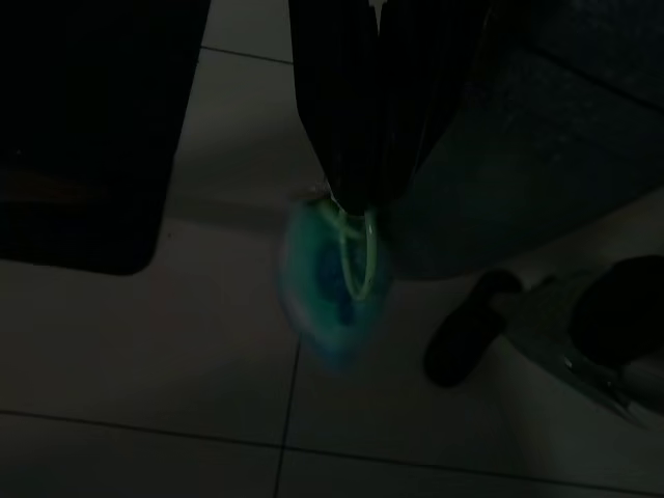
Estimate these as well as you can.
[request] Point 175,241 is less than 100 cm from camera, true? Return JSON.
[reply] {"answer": true}
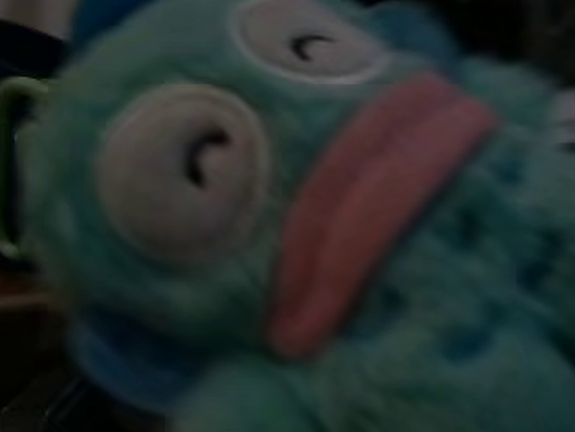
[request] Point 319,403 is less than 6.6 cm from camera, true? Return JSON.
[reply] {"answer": false}
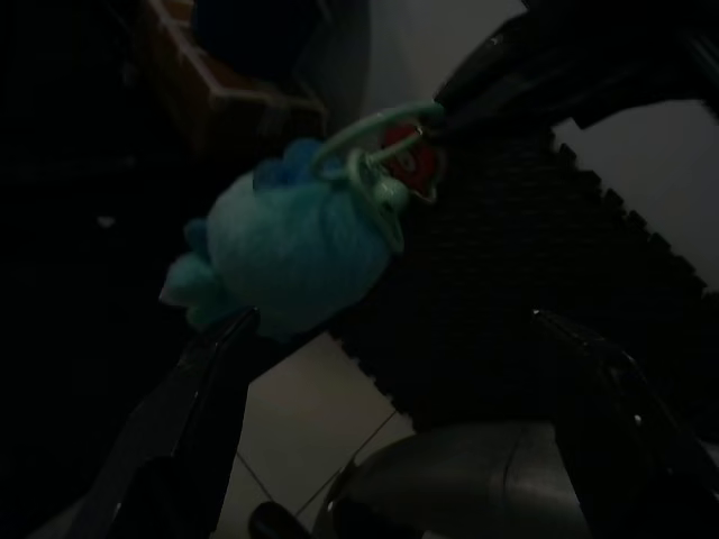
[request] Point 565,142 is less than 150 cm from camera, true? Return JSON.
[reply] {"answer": true}
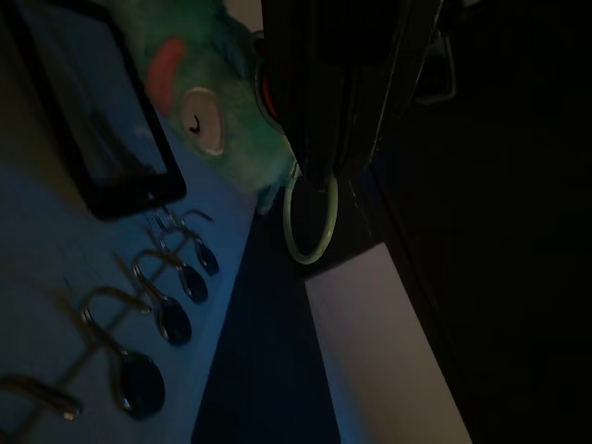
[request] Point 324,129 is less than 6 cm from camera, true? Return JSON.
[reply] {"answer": false}
